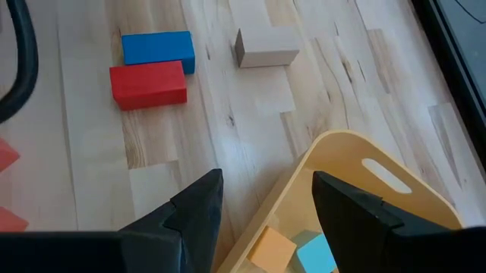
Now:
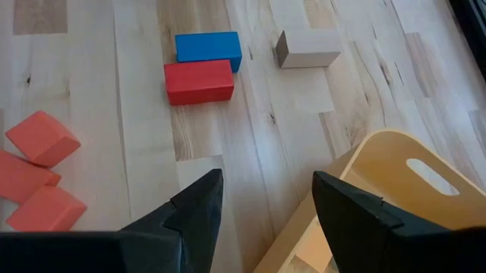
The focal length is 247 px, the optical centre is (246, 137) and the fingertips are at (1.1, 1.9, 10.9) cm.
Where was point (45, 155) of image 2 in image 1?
out of view
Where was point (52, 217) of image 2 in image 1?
out of view
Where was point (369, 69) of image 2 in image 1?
[331, 66]
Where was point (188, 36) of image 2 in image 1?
[137, 36]
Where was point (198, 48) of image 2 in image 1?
[147, 50]
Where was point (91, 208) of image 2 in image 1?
[33, 225]
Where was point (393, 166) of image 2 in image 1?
[349, 165]
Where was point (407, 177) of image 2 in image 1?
[364, 176]
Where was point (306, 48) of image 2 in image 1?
[264, 47]
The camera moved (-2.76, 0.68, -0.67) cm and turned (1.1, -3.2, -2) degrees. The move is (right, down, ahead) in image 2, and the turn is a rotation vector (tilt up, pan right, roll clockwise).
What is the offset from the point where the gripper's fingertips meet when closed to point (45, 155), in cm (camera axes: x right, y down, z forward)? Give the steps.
Match in image 1: out of view, so can't triangulate
Depth by eye ≈ 18.9 cm
Right of the camera ≈ -15.7 cm
Down from the camera ≈ 1.4 cm
From the fingertips = (right, down, depth) - fingertips = (-15.7, 1.4, 18.9) - (1.1, 1.9, 10.9) = (-16.8, -0.5, 8.0) cm
Between the fingers? no
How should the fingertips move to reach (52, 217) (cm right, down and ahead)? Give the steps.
Match in image 1: out of view, so can't triangulate
Depth by eye ≈ 17.4 cm
Right of the camera ≈ -13.9 cm
Down from the camera ≈ 5.7 cm
From the fingertips = (right, down, depth) - fingertips = (-13.9, 5.7, 17.4) - (1.1, 1.9, 10.9) = (-15.0, 3.8, 6.5) cm
Between the fingers? no
